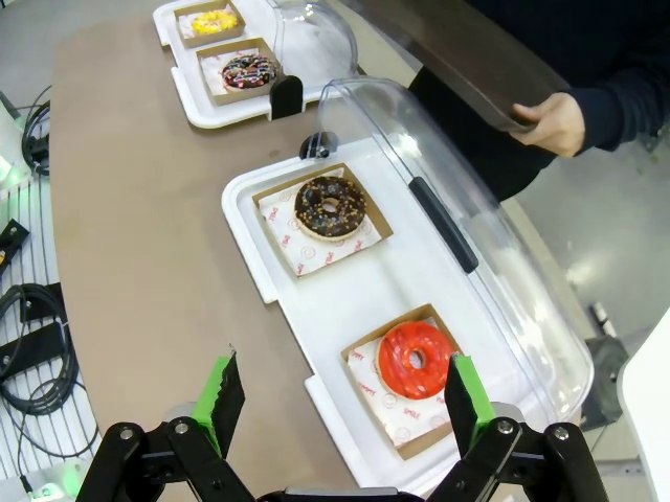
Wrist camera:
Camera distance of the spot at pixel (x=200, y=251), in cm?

46.9 cm

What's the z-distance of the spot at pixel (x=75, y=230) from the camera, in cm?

45.1 cm

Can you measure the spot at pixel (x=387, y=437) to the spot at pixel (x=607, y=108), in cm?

46.1 cm

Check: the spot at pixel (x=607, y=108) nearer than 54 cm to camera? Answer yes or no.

Yes

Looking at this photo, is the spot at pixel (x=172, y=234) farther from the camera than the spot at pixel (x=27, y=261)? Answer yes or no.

No

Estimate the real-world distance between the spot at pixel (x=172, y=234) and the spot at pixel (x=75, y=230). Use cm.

15.5 cm

